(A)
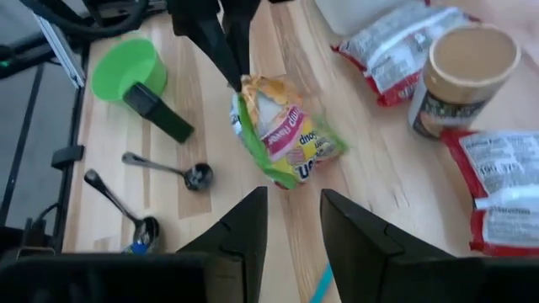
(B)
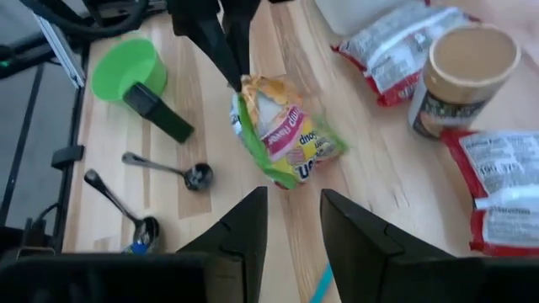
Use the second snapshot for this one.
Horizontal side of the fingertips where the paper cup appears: right
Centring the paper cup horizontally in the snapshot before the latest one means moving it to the left.
